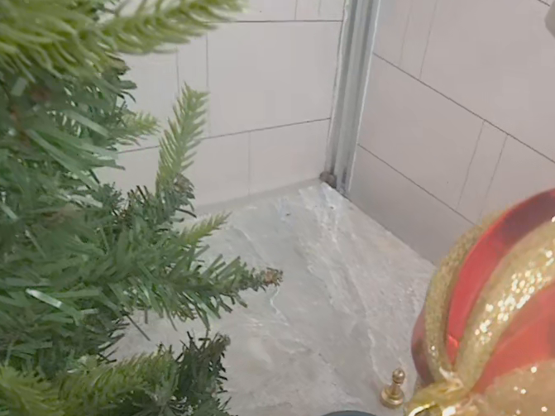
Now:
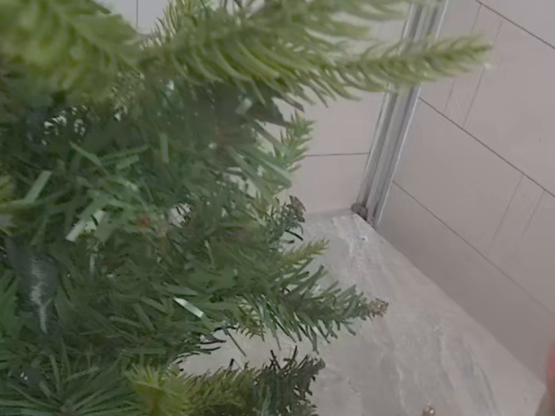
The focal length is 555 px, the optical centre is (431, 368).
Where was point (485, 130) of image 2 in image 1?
[442, 80]
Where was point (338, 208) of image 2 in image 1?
[305, 178]
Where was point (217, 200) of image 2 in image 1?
[30, 187]
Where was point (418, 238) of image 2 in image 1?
[389, 201]
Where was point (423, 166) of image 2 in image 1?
[385, 126]
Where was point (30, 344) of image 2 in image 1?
out of view
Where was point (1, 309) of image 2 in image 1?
out of view
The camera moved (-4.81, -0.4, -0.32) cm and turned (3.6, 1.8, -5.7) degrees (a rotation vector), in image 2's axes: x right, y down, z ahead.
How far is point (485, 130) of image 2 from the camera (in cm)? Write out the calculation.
In image 1: (442, 80)
Lens distortion: small, but non-square pixels can throw off triangulation
Depth ≈ 72.5 cm
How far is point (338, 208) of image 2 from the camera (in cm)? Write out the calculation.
In image 1: (305, 178)
Lens distortion: small, but non-square pixels can throw off triangulation
Depth ≈ 81.7 cm
